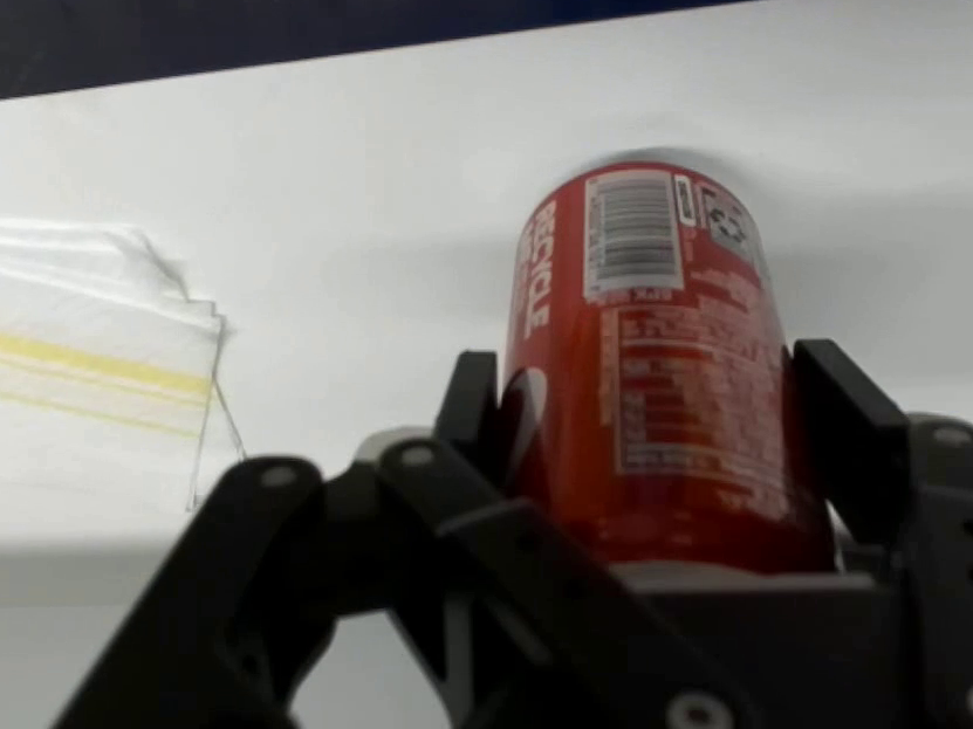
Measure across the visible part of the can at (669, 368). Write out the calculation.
Physical size ≈ 4.9 cm
Edge pixels: (508, 378), (788, 361)
Apparent size = √((788 - 508)² + (378 - 361)²) = 281 px
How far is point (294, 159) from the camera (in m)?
0.204
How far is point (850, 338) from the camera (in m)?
0.242
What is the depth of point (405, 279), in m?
0.235
